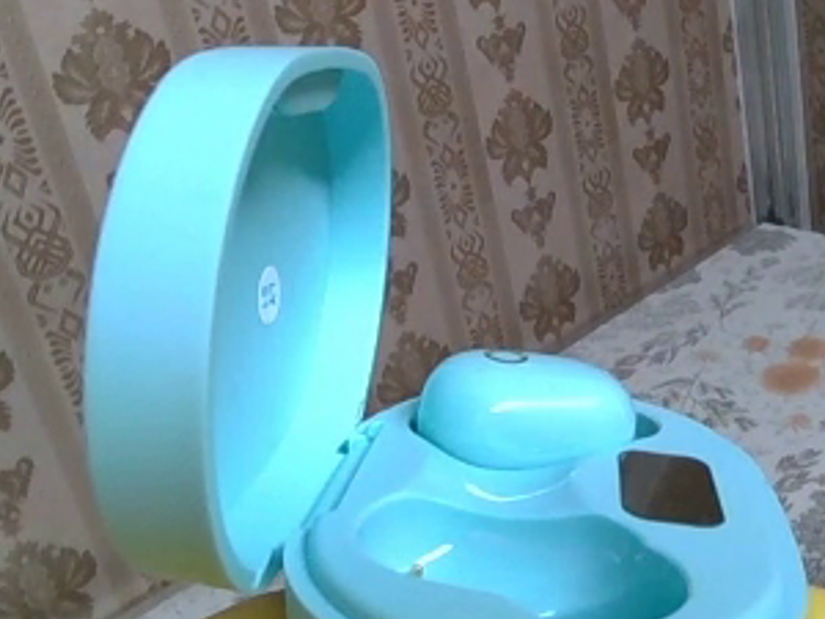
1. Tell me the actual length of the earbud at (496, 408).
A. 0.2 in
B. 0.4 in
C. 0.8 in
C. 0.8 in
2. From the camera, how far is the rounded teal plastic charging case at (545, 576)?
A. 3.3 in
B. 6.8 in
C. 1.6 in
A. 3.3 in
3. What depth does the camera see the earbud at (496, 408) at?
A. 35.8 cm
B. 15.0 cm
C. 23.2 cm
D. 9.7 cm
D. 9.7 cm
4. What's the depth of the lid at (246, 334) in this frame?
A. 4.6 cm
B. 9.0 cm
B. 9.0 cm
